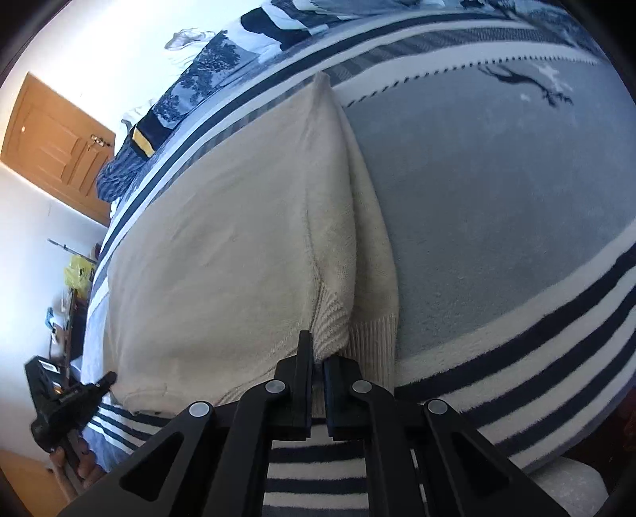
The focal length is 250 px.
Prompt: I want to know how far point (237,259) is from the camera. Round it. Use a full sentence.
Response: From where the picture was taken, point (237,259) is about 17 cm away.

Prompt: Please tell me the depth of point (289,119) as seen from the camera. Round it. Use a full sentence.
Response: Judging by eye, point (289,119) is 22 cm from the camera.

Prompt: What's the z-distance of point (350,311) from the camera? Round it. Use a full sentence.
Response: From where the picture was taken, point (350,311) is about 11 cm away.

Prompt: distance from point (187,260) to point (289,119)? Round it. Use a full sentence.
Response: The distance of point (187,260) from point (289,119) is about 17 cm.

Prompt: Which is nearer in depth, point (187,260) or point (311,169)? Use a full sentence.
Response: Comparing how far point (187,260) and point (311,169) are from the camera, the nearer is point (311,169).

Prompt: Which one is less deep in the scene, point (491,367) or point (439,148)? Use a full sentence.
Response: In the comparison between point (491,367) and point (439,148), the closer to the camera is point (491,367).

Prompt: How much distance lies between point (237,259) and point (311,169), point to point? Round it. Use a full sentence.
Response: The actual distance between point (237,259) and point (311,169) is close to 8 cm.

